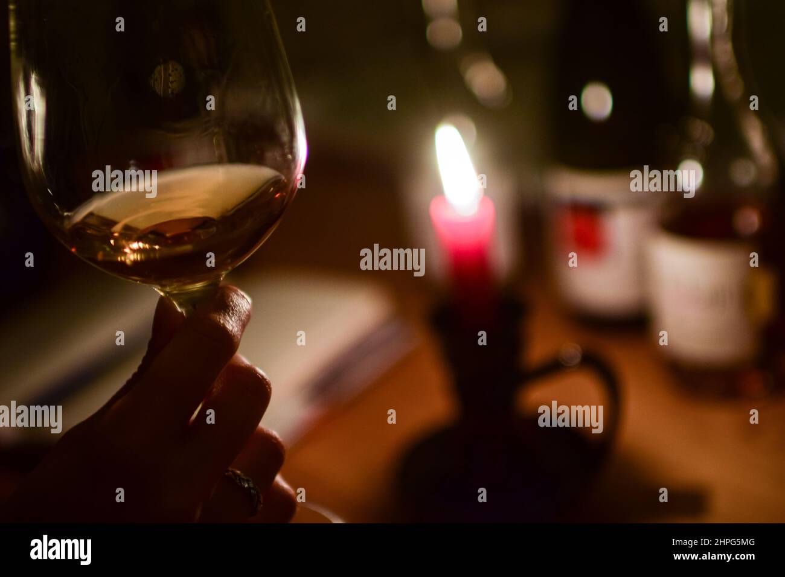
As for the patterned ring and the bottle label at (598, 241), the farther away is the bottle label.
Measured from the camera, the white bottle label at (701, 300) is 590 millimeters away.
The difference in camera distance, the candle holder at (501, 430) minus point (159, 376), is 151 millimeters.
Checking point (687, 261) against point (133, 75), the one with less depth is point (133, 75).
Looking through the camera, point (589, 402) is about 619 millimeters away.
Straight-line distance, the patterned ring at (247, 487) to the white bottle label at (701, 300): 254 millimeters.
